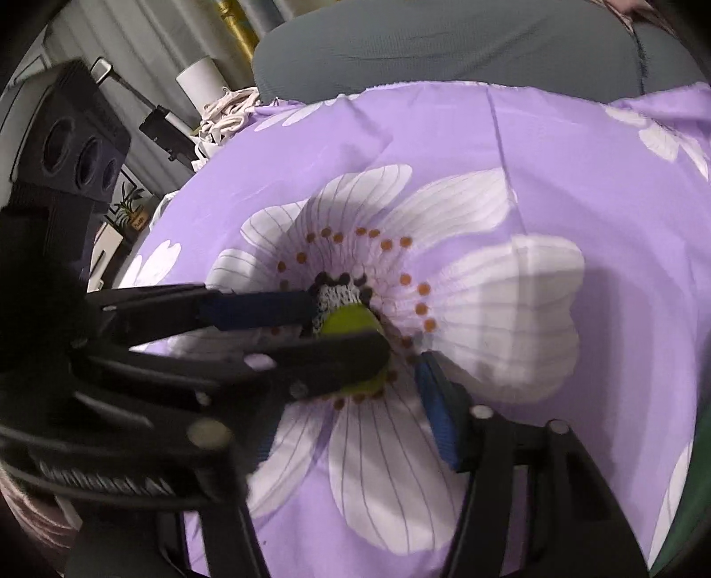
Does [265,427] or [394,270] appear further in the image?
[394,270]

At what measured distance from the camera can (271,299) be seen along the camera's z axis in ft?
0.432

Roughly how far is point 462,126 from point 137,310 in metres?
0.280

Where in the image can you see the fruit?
[351,323]

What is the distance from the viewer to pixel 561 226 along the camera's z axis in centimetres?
10.2

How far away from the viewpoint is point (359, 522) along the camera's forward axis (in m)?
0.091

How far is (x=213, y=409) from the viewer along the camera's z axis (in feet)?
0.159

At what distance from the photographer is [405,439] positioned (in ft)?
0.351

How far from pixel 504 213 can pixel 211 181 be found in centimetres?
38.9

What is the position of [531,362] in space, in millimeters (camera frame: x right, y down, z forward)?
(71, 29, 92)

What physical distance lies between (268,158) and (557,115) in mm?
345

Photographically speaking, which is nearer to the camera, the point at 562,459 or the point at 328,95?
the point at 562,459

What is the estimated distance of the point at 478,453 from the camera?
5.9 centimetres

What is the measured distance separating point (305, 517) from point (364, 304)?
114 mm

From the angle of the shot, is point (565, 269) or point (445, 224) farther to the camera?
point (445, 224)

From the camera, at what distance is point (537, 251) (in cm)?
9.9

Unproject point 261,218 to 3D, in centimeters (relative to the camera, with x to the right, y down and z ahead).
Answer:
(-7.2, -5.5, 19.2)

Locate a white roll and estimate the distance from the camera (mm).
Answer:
(200,82), 690 mm

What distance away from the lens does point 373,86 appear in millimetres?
380
